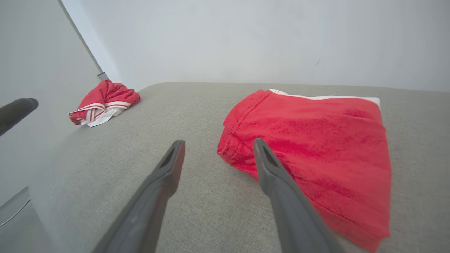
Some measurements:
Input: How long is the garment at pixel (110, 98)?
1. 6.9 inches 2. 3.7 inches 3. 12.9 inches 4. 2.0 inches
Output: 1.
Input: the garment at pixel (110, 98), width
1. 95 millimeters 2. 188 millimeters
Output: 1.
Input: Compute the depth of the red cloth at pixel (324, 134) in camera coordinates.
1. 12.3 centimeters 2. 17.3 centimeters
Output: 2.
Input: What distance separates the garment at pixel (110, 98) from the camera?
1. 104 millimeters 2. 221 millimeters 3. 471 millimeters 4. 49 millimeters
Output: 3.
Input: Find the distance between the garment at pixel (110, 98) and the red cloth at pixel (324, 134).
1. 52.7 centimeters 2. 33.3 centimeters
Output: 1.
